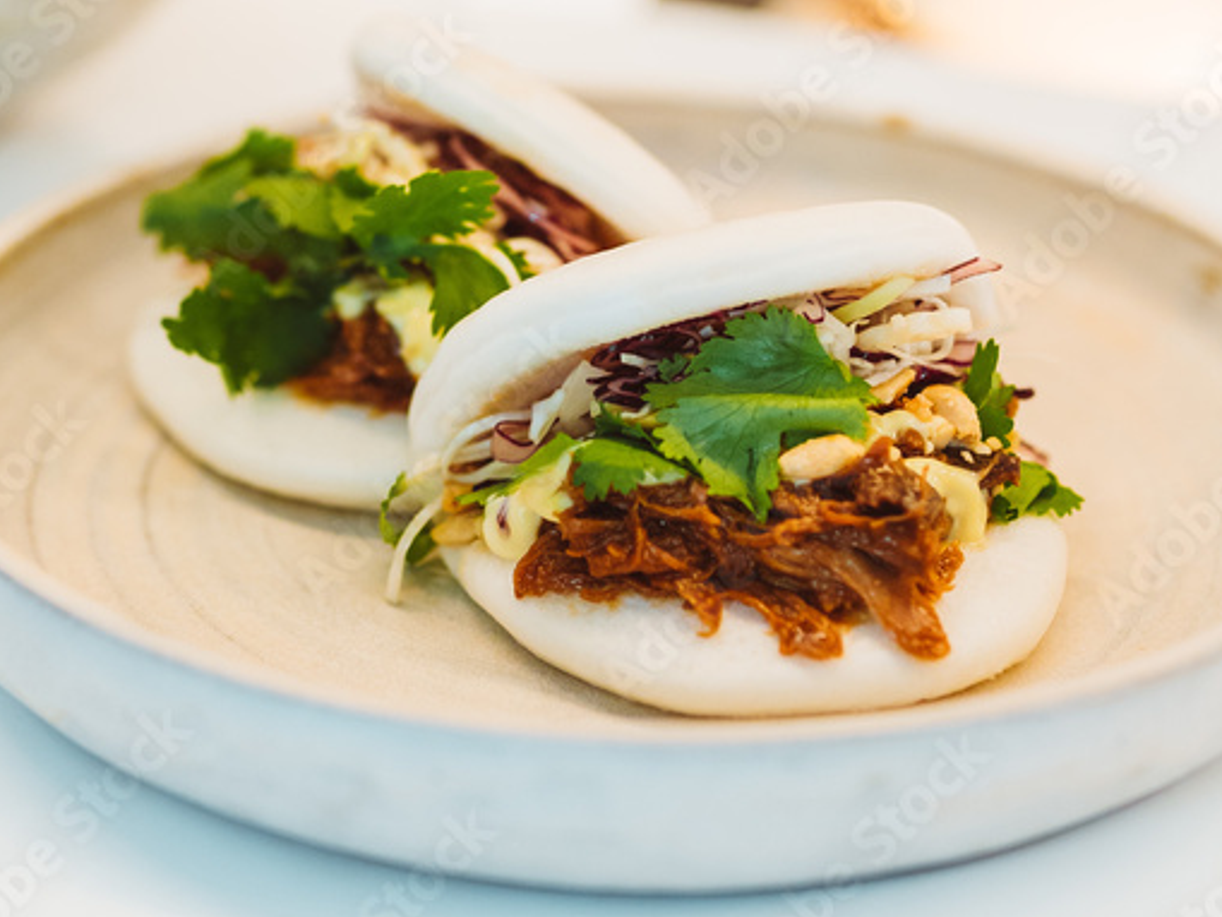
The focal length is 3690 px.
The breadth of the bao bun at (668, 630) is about 3.6 in.
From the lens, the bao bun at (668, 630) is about 22.0 in away.
